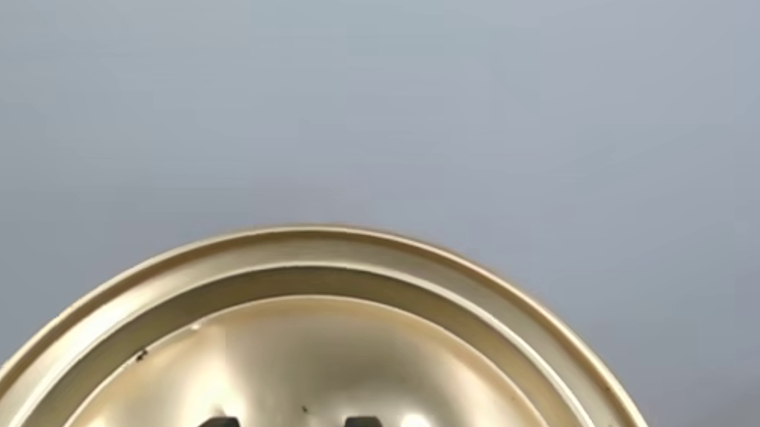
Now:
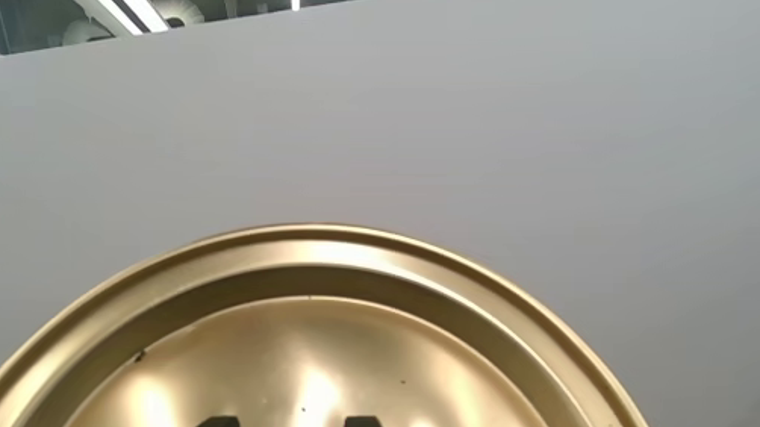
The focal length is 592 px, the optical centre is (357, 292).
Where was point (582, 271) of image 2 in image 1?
out of view
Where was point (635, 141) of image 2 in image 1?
out of view
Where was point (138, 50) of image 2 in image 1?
out of view
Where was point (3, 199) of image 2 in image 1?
out of view
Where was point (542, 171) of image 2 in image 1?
out of view
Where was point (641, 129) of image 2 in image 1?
out of view
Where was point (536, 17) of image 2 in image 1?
out of view
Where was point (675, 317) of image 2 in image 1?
out of view
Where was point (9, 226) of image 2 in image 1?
out of view
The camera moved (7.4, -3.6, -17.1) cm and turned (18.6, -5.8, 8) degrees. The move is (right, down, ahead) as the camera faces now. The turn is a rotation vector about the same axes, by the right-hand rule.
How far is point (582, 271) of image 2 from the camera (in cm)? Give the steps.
Same point in image 1: out of view, so can't triangulate
Estimated depth ≈ 50.2 cm
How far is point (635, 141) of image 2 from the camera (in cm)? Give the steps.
Same point in image 1: out of view, so can't triangulate
Estimated depth ≈ 49.4 cm
